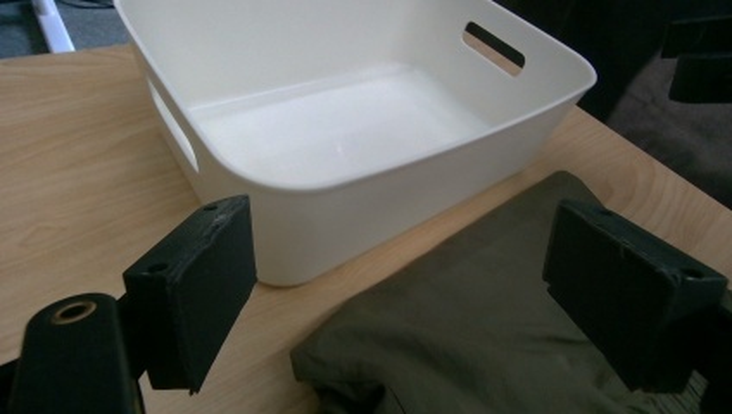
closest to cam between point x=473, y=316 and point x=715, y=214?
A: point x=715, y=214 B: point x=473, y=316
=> B
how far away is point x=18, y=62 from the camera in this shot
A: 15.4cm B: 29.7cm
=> B
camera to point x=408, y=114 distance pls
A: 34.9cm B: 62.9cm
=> A
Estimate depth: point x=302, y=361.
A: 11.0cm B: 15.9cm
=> B
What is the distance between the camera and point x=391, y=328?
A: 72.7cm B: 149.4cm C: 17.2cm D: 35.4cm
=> C
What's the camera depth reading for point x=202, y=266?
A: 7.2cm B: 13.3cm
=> A
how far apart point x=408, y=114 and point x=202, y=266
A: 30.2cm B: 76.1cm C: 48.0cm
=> A
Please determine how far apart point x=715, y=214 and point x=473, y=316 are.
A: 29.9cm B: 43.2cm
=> A
